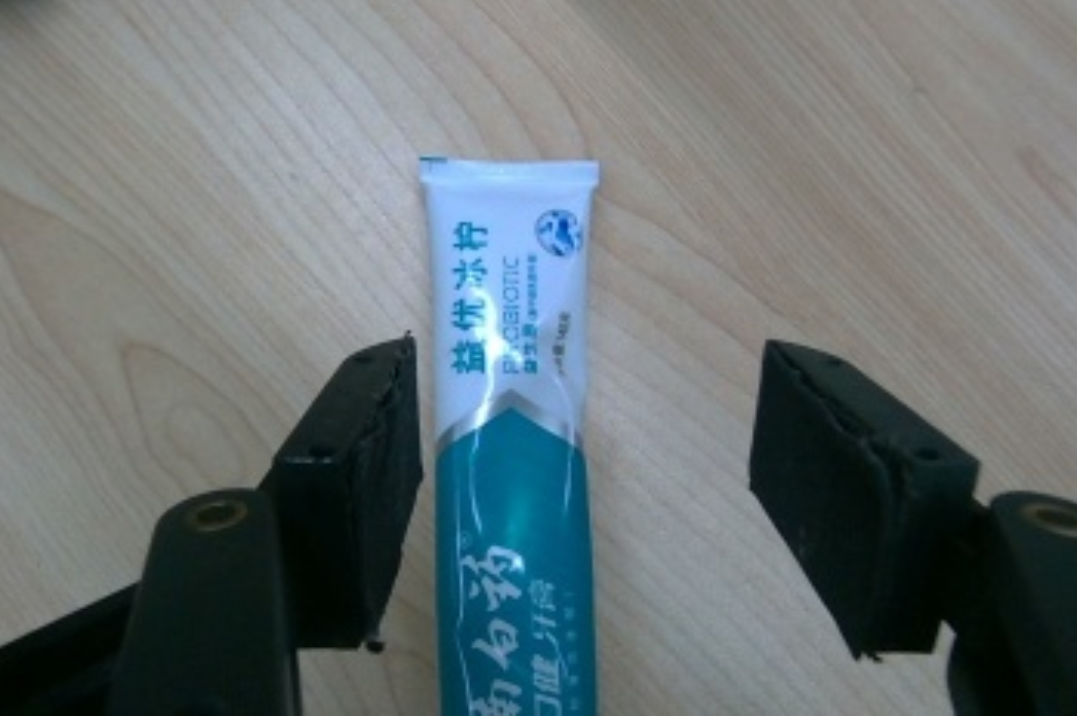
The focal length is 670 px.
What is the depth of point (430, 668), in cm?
15.6
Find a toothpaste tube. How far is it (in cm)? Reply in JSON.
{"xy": [504, 208], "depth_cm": 16.6}
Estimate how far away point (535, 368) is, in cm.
15.6
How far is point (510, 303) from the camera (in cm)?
15.9
